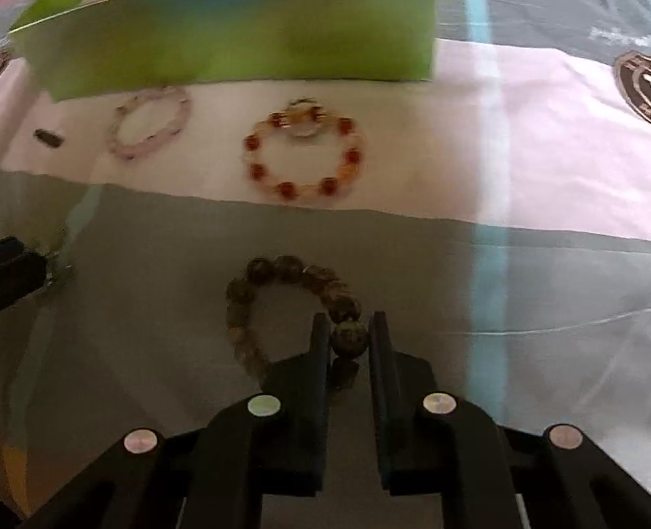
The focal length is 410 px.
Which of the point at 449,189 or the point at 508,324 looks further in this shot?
the point at 449,189

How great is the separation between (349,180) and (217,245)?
0.07m

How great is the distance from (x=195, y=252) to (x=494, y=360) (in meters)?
0.14

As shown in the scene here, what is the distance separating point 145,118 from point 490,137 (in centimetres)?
19.6

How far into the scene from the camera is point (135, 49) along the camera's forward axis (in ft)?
0.65

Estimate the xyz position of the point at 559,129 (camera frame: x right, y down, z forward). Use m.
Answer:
(0.124, -0.069, 0.184)

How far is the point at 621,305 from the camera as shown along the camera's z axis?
0.14 metres

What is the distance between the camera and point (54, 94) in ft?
0.78

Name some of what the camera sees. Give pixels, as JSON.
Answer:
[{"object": "brown bead bracelet", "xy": [291, 308]}]

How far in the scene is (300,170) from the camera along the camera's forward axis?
0.626ft

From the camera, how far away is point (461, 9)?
9.09 inches

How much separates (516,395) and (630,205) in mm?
114

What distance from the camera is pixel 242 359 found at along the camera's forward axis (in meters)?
0.16

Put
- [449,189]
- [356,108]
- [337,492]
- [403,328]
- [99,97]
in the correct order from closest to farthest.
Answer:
[337,492]
[403,328]
[449,189]
[356,108]
[99,97]

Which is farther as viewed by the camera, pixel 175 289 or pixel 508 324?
pixel 175 289

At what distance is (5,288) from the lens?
0.14m

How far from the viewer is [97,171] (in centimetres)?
20.9

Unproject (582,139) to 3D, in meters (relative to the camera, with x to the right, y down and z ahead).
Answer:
(0.136, -0.064, 0.180)
